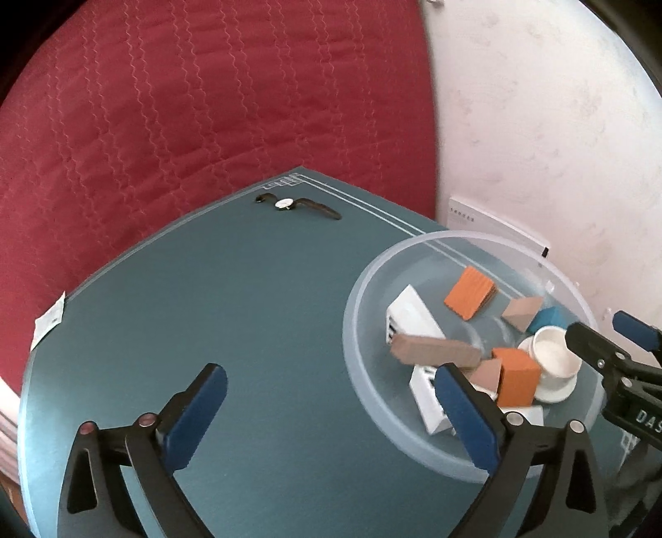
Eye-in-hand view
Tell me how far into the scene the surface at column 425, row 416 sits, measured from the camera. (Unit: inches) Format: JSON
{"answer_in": 5.2}

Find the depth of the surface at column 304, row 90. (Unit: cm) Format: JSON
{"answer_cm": 43.9}

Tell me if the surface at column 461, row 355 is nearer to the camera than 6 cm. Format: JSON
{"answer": false}

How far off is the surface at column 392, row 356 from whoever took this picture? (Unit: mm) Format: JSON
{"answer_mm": 181}

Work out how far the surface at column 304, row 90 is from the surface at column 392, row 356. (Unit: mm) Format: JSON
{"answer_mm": 567}

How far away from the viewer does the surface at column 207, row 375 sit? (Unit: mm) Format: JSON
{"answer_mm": 90}

